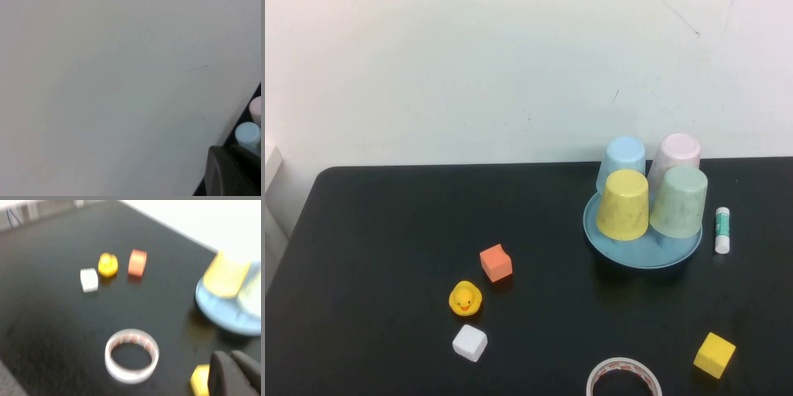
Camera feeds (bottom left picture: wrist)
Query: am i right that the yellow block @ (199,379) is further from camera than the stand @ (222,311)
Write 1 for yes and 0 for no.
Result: 0
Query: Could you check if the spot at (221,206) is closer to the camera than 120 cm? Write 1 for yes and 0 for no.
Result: 1
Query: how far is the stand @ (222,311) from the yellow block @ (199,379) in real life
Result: Between the yellow block @ (199,379) and the stand @ (222,311), the distance is 184 mm.
